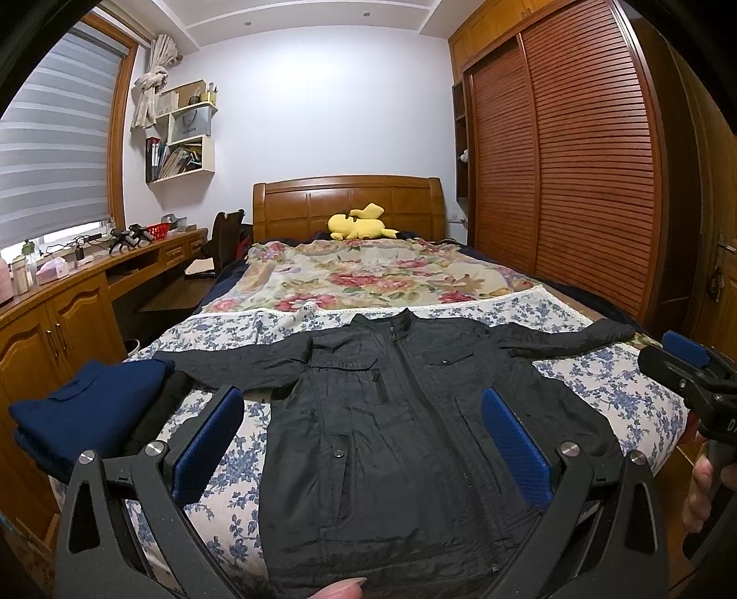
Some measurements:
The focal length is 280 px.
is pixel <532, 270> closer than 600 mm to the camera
No
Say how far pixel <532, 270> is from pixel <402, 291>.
696 mm
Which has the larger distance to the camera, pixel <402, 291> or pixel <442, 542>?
Pixel <402, 291>
